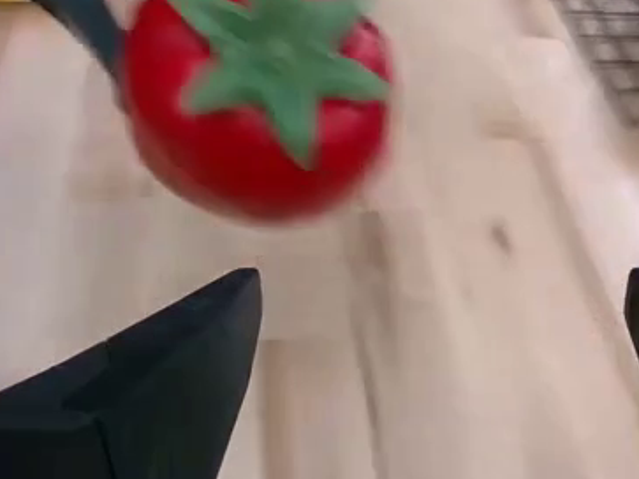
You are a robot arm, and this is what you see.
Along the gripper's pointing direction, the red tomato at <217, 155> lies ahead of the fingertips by 26 millimeters.
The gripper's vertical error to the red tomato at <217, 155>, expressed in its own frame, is 21 millimeters up.
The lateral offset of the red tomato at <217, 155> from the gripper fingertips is 52 millimeters to the left.
